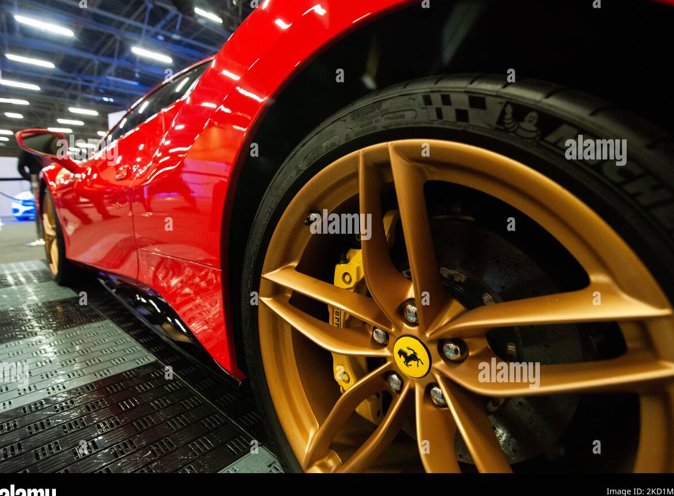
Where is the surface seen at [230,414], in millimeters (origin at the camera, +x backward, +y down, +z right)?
(-1444, 679, -433)

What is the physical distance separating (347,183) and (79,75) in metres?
17.4

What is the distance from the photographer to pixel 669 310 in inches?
18.8

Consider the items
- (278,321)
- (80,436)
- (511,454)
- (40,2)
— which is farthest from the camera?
(40,2)

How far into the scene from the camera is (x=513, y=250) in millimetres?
773

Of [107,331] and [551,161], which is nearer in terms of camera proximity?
[551,161]

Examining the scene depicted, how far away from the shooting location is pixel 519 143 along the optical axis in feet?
1.85

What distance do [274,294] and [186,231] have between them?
451mm

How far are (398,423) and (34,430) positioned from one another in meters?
1.45

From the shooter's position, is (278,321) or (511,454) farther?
(278,321)

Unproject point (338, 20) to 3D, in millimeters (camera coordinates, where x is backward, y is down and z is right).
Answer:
(-748, -477, 3)

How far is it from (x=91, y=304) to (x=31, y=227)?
965cm

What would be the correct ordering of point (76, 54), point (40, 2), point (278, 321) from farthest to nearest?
1. point (76, 54)
2. point (40, 2)
3. point (278, 321)

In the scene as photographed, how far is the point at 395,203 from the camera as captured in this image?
3.07ft

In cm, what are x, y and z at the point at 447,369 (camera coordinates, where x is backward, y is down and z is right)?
(-70, 24, 22)

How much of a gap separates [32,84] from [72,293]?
1637 cm

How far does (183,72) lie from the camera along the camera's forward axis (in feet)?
6.37

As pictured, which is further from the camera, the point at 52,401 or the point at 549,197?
the point at 52,401

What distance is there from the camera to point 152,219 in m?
1.42

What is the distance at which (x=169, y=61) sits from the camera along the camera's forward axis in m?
12.7

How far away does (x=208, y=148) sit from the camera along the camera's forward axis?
1.10 metres
